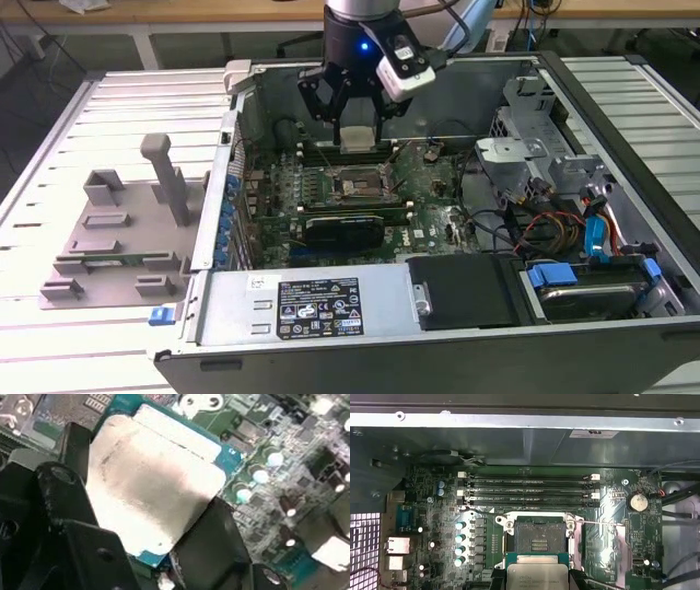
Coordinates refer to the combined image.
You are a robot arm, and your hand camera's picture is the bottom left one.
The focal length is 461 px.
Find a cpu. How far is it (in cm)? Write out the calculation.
Position in the image: (150, 488)
Edge pixels: (90, 446), (202, 513)
Span in pixels = √((202 - 90)² + (513 - 446)²) = 131 px
True span ≈ 4.3 cm
Depth = focal length × true span / span in pixels = 461 × 4.3 / 131 = 15.1 cm
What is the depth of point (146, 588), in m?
0.29
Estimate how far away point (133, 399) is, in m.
0.14
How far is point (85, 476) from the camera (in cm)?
12.5
